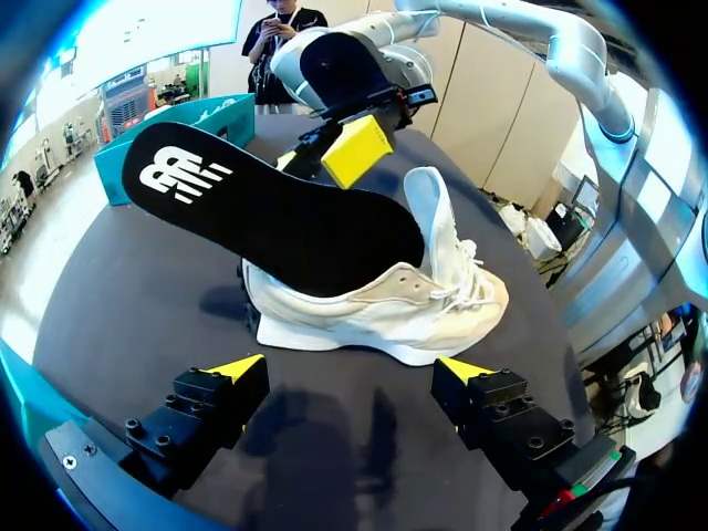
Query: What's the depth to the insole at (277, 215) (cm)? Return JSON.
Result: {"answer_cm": 12.0}
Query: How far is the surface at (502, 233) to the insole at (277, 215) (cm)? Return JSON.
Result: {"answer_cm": 48.7}
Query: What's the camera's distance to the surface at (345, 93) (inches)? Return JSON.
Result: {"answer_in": 6.3}
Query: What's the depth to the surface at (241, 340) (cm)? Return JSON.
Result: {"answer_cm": 21.1}
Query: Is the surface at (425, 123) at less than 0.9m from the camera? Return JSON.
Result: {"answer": false}
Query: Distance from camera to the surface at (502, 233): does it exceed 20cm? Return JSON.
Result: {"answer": true}
